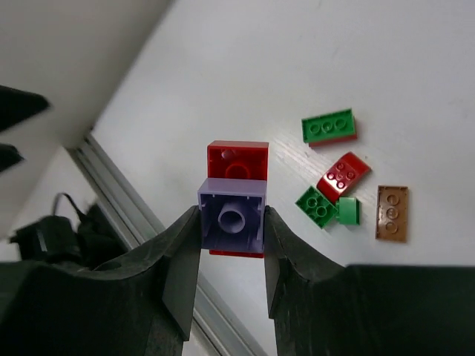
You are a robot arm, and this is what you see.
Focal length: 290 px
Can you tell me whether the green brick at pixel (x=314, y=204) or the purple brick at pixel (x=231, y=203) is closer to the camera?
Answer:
the purple brick
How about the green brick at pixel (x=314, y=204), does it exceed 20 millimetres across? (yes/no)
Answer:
yes
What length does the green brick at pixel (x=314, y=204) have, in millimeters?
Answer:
46 millimetres
